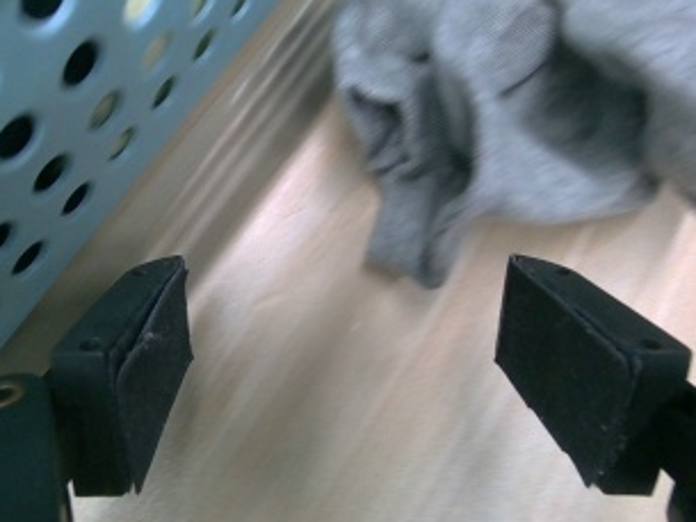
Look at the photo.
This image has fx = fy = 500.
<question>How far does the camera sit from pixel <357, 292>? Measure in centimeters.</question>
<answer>13.0 cm</answer>
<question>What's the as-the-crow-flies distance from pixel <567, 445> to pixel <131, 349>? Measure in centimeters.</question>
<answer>7.0 cm</answer>
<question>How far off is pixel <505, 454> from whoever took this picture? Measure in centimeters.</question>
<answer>13.2 cm</answer>
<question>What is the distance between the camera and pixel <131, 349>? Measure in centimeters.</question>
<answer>6.8 cm</answer>
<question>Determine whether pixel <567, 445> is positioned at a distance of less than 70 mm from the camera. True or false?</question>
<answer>False</answer>
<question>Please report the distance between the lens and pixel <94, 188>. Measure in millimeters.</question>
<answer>100 mm</answer>
